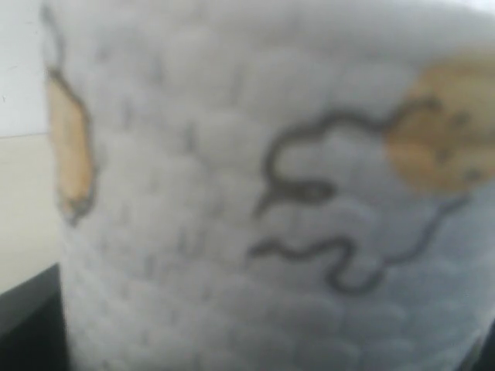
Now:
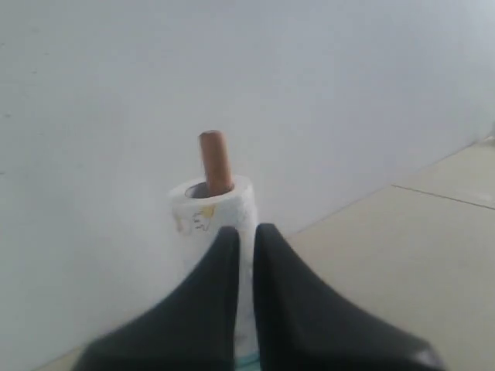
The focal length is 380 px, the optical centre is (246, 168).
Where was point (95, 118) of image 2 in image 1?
out of view
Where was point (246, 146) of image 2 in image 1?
out of view
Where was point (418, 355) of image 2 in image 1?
on the gripper
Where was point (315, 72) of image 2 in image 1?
out of view
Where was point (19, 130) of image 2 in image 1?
out of view
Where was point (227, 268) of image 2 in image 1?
on the gripper
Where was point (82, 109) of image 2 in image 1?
out of view
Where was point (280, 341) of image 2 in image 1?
on the gripper
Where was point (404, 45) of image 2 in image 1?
out of view
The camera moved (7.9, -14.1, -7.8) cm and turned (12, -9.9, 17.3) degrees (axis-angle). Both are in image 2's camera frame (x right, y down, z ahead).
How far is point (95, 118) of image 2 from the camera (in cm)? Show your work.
Same point in image 1: out of view, so can't triangulate
Depth by eye ≈ 51.4 cm
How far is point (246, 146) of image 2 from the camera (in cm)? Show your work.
Same point in image 1: out of view, so can't triangulate
Depth by eye ≈ 66.5 cm
